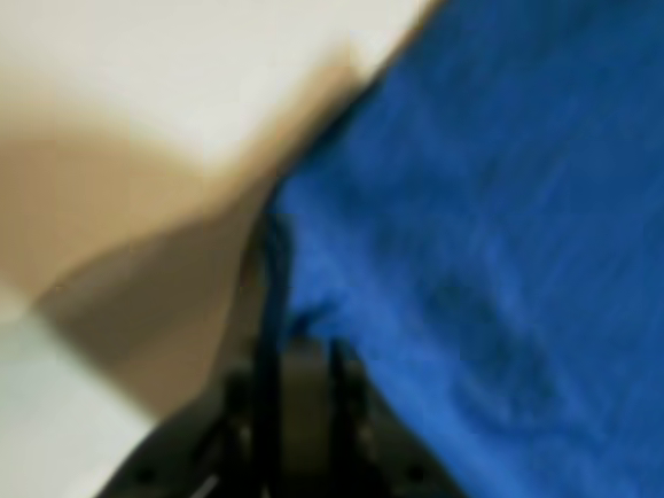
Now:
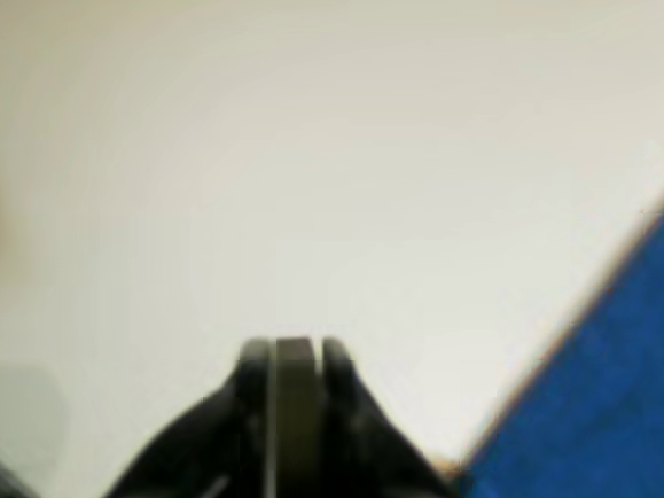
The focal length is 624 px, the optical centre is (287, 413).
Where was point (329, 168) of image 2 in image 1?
out of view
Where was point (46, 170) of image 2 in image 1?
out of view
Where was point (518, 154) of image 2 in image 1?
out of view
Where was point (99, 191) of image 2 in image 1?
out of view
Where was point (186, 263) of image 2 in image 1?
out of view
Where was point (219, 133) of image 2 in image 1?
out of view
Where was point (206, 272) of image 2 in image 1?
out of view
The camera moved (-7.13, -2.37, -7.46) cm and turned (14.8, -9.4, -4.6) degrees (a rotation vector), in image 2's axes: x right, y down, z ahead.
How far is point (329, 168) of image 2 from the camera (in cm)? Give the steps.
In image 1: out of view, so can't triangulate
Depth by eye ≈ 24.7 cm
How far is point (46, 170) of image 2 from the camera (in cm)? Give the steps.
In image 1: out of view, so can't triangulate
Depth by eye ≈ 23.3 cm
